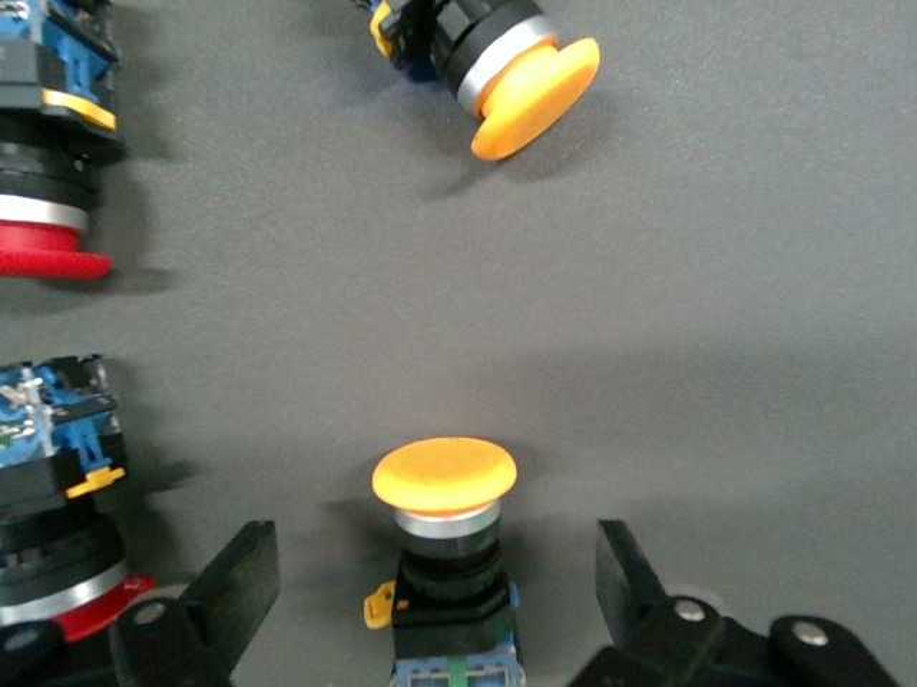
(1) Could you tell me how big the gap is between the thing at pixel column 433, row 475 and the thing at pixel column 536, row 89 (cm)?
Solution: 7.7
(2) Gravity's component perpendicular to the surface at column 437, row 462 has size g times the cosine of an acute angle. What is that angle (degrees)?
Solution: 79
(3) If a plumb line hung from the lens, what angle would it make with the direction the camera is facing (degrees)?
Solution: 7
